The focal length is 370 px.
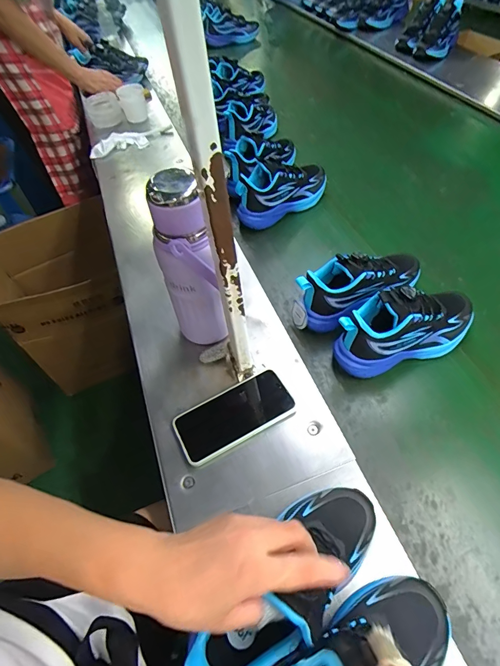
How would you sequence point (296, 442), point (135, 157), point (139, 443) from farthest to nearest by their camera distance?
point (139, 443) → point (135, 157) → point (296, 442)

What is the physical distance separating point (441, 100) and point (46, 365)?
1477mm

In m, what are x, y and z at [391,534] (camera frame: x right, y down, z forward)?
(0.164, 0.234, 0.432)

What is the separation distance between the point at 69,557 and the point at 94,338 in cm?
100.0

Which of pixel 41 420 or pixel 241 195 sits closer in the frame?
pixel 241 195

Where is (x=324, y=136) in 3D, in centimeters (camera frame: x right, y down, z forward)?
(21.4, -56.2, 106.7)

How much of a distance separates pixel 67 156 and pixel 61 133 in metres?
0.070

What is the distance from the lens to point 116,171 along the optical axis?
37.60 inches

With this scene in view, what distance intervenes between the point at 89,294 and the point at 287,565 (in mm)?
946

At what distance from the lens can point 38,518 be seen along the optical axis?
0.931 feet

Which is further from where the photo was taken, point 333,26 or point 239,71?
point 333,26

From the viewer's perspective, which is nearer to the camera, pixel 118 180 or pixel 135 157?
pixel 118 180

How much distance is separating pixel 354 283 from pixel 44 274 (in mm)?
1136

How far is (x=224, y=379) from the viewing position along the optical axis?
559mm

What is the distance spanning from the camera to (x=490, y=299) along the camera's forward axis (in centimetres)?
64.3

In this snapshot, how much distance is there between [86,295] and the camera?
1040 millimetres

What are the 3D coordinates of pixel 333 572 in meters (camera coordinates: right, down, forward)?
(0.063, 0.180, 0.280)

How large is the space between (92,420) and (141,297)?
2.915 ft

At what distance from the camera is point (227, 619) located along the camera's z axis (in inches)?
10.34

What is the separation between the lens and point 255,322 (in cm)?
61.4

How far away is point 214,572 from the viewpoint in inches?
10.25

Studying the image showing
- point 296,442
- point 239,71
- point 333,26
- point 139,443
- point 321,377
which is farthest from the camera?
point 333,26

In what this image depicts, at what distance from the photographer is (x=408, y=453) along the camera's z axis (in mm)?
498
